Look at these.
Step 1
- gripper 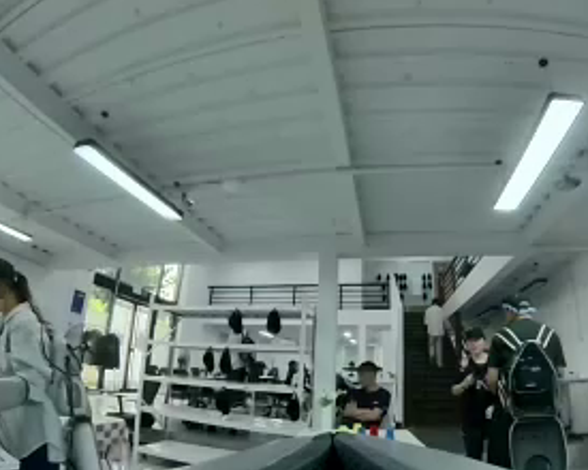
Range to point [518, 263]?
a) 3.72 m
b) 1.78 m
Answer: a)
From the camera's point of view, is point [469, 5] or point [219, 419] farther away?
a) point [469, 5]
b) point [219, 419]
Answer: b)
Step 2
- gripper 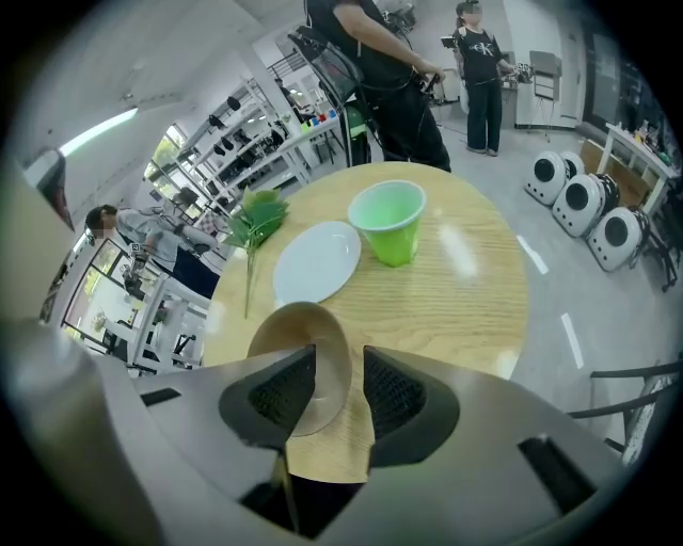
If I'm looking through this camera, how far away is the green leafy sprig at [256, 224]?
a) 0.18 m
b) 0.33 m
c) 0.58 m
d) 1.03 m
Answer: b)
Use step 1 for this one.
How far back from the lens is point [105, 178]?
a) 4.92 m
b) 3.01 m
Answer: b)
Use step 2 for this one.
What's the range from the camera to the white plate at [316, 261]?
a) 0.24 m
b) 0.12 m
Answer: a)
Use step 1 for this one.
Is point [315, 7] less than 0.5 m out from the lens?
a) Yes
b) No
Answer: b)
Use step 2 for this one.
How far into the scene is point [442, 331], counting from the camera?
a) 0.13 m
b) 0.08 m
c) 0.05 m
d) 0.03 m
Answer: a)
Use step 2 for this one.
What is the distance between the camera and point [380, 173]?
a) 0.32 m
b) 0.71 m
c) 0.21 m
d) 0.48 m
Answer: a)
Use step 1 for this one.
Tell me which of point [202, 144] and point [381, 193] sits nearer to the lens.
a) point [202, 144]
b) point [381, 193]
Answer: a)
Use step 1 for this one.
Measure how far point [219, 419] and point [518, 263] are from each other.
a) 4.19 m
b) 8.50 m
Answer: a)
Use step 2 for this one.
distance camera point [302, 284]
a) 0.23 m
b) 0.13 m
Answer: a)
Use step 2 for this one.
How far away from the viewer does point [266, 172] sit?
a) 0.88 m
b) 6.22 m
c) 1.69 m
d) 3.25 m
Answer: d)
